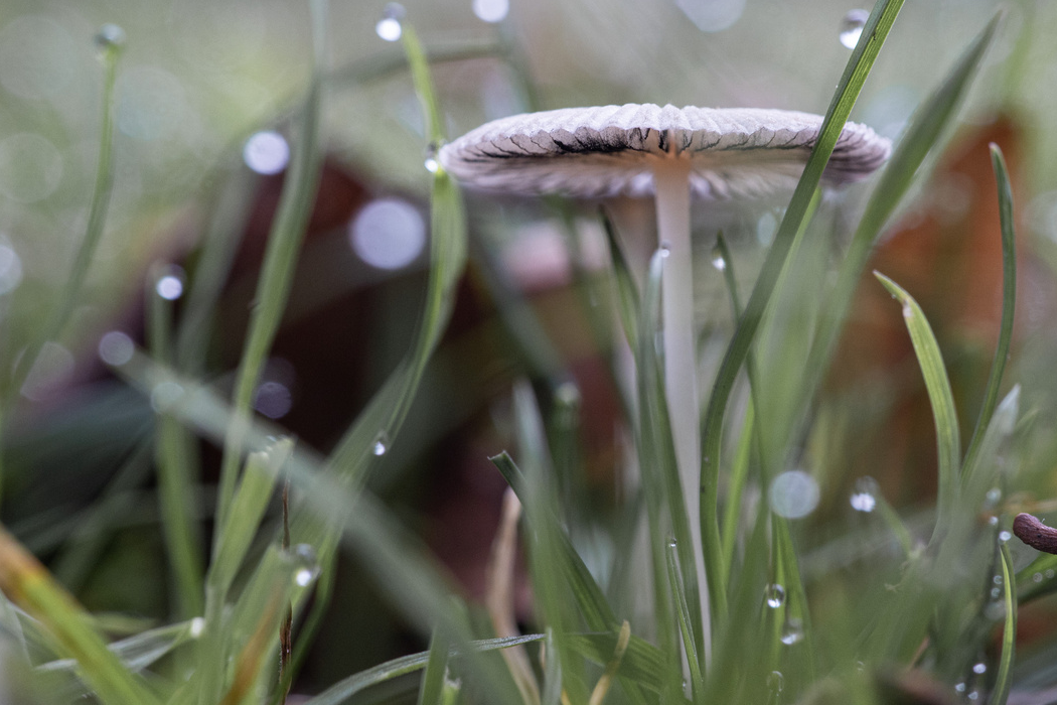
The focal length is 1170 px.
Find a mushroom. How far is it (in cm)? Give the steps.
Position in the image: (670, 178)
Edge pixels: (606, 105), (709, 618)
Apparent span = √((709 - 606)² + (618 - 105)²) = 523 px
True span ≈ 3.8 cm
Depth = focal length × true span / apparent span = 1170 × 3.8 / 523 = 8.5 cm
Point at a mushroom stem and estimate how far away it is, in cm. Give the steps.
Position in the image: (682, 354)
Edge pixels: (668, 160), (705, 641)
Apparent span = √((705 - 668)² + (641 - 160)²) = 482 px
True span ≈ 3.5 cm
Depth = focal length × true span / apparent span = 1170 × 3.5 / 482 = 8.5 cm
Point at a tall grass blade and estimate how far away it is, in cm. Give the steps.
Position in the image: (890, 201)
Edge pixels: (792, 443), (998, 15)
Apparent span = √((998 - 792)² + (443 - 15)²) = 475 px
True span ≈ 3.5 cm
Depth = focal length × true span / apparent span = 1170 × 3.5 / 475 = 8.6 cm
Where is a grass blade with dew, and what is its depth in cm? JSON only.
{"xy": [292, 191], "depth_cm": 9.3}
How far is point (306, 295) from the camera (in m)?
0.126
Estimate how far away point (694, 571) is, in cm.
7.6
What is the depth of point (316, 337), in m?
0.126
